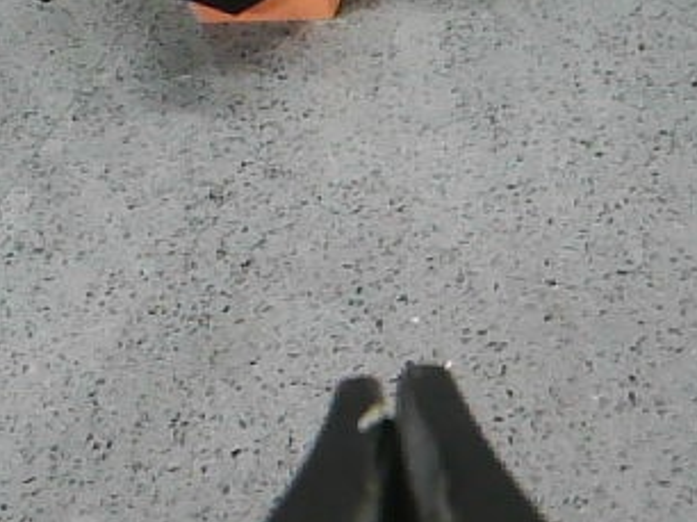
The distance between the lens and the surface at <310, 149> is 0.40 meters.
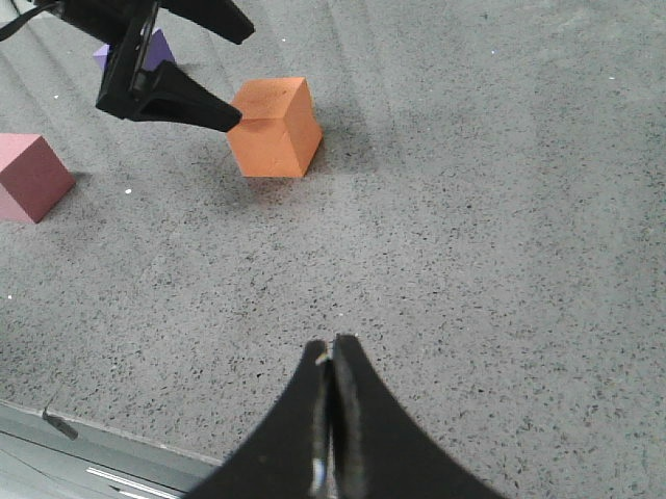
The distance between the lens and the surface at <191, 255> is 0.41 meters.
